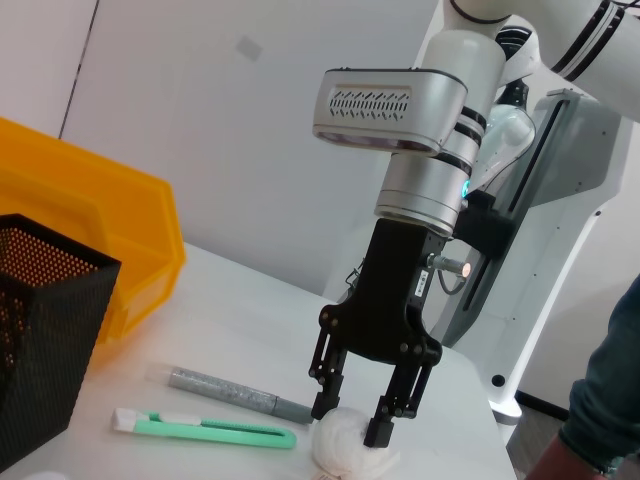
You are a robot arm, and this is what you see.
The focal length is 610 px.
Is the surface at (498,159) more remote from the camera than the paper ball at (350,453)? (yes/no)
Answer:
yes
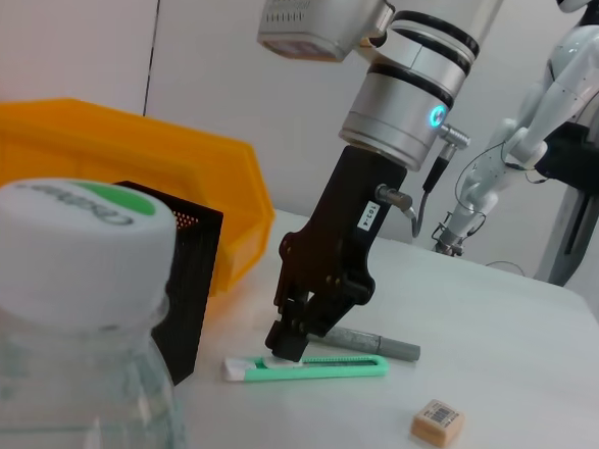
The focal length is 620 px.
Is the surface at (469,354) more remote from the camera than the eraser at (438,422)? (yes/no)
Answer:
yes
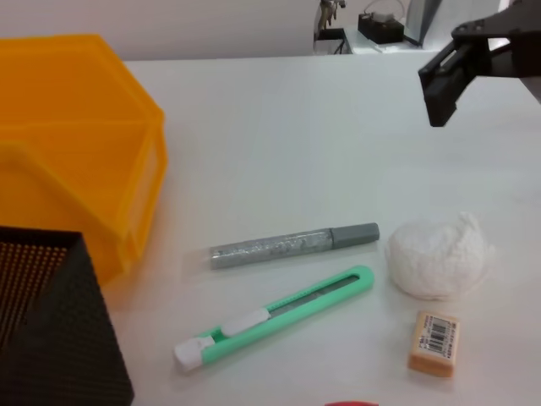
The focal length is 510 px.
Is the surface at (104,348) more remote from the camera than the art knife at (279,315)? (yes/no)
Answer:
no
